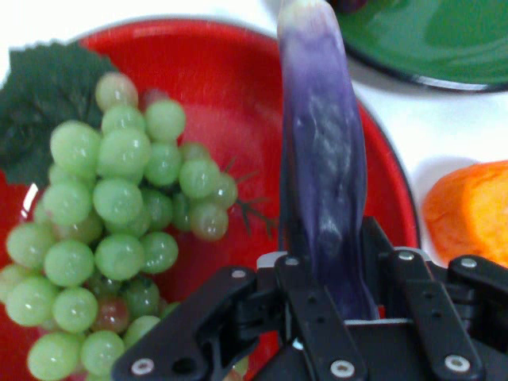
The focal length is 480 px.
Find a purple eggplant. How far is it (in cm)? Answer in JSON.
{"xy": [322, 158], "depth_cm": 18.3}
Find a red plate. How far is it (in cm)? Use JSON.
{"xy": [229, 88], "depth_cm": 26.9}
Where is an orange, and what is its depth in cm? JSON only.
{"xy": [468, 211], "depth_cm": 22.7}
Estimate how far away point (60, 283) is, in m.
0.205
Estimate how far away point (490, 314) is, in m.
0.141
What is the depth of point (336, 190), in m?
0.183
